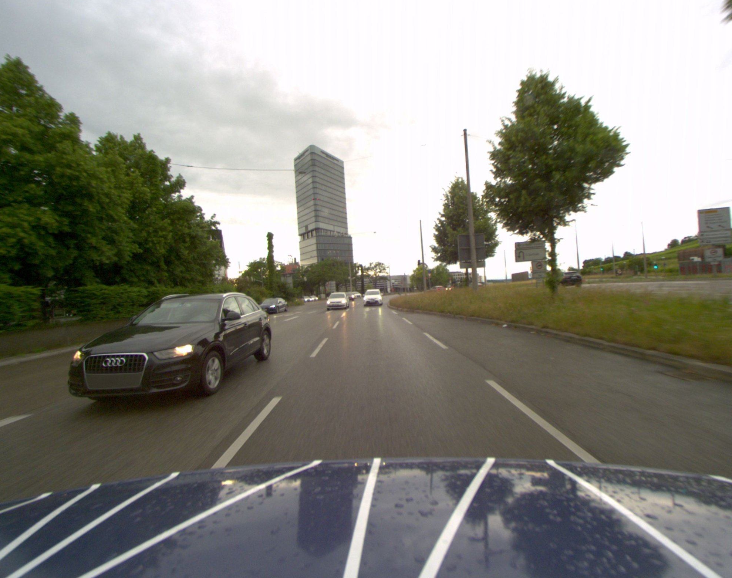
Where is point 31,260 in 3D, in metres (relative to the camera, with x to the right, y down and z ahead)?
(-13.50, -1.12, 14.20)

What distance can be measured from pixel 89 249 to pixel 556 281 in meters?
22.4

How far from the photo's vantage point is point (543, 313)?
472 inches

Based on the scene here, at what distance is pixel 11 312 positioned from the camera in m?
12.2

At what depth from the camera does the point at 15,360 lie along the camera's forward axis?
1156cm

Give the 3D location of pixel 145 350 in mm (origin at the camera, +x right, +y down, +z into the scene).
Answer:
(-3023, 844, 4756)

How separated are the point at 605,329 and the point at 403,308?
15.2 meters

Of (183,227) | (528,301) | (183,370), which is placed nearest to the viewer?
(183,370)

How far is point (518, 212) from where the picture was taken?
13.4m

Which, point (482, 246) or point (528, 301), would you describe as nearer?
point (528, 301)

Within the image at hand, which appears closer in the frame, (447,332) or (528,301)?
(447,332)

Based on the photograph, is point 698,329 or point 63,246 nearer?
point 698,329

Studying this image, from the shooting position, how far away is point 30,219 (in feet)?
45.9

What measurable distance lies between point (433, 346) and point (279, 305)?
2286 cm

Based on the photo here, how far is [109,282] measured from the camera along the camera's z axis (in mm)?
23498

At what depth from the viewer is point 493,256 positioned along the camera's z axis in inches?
1053

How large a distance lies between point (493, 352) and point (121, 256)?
20.1m

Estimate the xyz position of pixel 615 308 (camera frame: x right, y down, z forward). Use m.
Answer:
(7.22, 0.57, 9.43)

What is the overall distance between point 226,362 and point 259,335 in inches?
66.5

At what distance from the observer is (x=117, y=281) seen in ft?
70.3

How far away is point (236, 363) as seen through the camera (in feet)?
20.1

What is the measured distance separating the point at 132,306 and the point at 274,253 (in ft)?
121

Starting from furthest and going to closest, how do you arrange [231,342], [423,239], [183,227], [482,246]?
1. [423,239]
2. [183,227]
3. [482,246]
4. [231,342]
